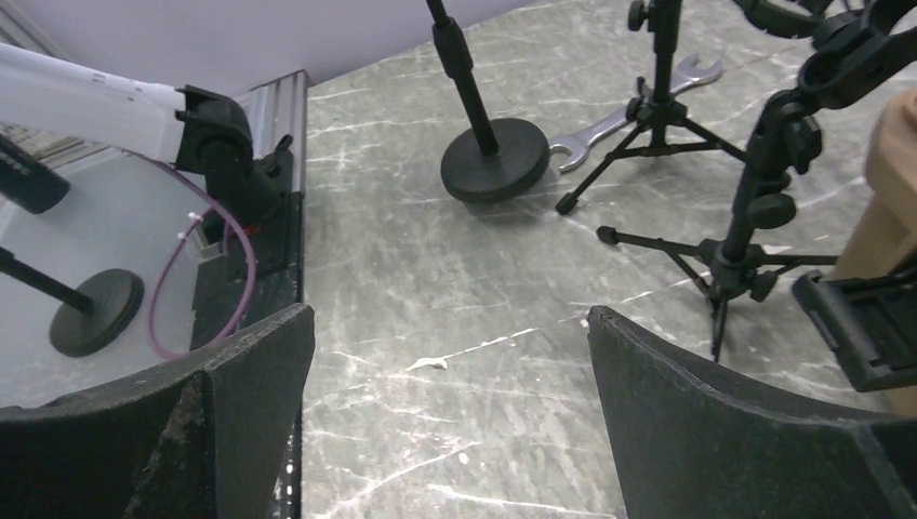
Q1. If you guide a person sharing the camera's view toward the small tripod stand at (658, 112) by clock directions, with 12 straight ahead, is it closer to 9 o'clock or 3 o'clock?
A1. 3 o'clock

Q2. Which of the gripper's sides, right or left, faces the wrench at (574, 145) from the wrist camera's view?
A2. right

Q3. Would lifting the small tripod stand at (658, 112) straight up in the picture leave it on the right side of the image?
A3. yes

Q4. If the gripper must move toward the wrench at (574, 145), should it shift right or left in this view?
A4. right

